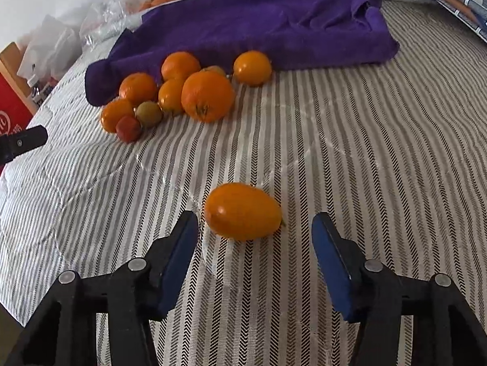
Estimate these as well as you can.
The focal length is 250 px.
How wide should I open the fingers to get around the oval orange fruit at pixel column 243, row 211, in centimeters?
4.2 centimeters
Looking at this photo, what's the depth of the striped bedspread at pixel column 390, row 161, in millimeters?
150 millimeters
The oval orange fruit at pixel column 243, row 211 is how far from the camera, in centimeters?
12.3 centimeters
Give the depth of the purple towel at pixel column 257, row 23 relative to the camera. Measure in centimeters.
30.1 centimeters
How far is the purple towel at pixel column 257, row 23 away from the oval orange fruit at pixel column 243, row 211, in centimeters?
26.9 centimeters
